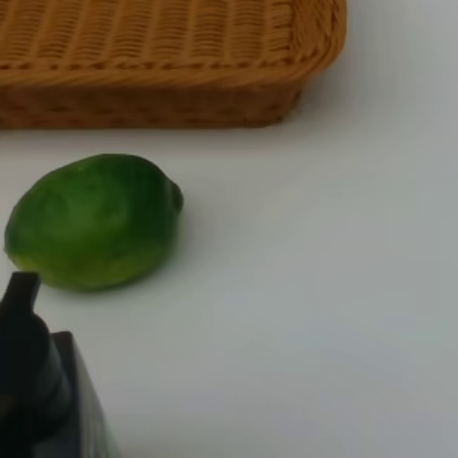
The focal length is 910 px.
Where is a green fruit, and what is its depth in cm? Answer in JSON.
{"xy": [97, 223], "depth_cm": 44.2}
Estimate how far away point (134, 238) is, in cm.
45.0
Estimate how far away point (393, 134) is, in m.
0.554
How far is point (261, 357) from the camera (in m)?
0.443
